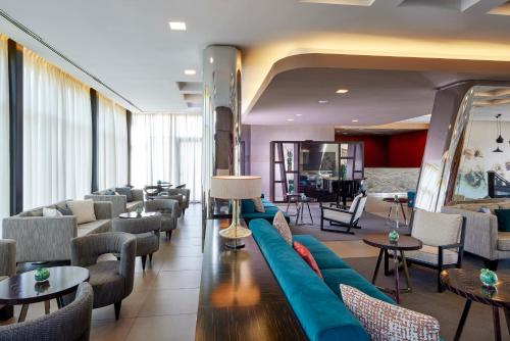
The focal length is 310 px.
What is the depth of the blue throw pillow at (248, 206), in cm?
614.6
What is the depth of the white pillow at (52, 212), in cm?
453.5
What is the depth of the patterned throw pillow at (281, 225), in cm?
330.9
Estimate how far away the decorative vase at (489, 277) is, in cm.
218.0
